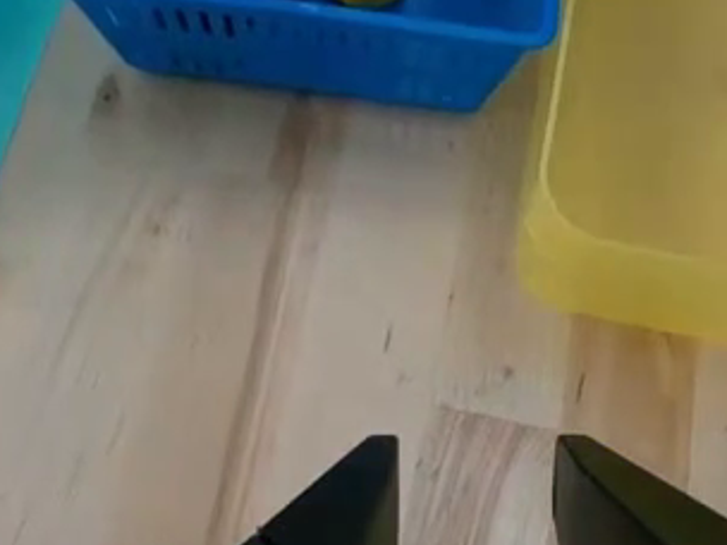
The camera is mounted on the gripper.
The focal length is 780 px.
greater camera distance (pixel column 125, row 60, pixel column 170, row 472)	pixel column 125, row 60
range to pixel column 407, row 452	0.239 metres
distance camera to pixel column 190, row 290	0.256 metres
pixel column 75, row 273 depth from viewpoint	0.256 metres
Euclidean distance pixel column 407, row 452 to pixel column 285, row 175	0.104 metres
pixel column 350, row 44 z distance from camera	0.242 metres
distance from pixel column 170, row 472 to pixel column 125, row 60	0.146 metres
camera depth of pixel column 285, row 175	0.272 metres
